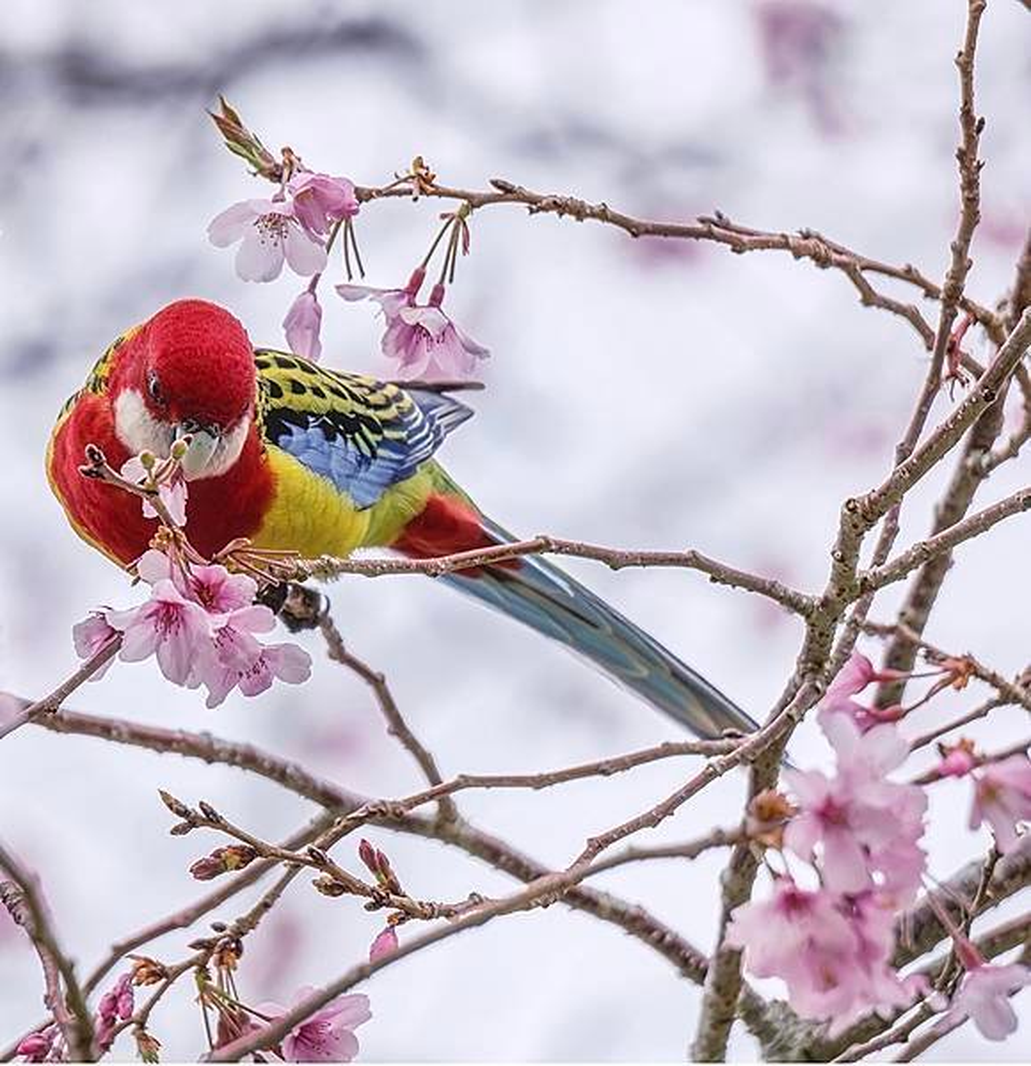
Identify the larger of the thin twig at (562, 549) and the pink cherry blossom cluster at (870, 875). Answer in JSON. -> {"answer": "thin twig"}
will need to grip the pink cherry blossom cluster at (870, 875), how wide is it
[cm] Answer in JSON. -> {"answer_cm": 6.6}
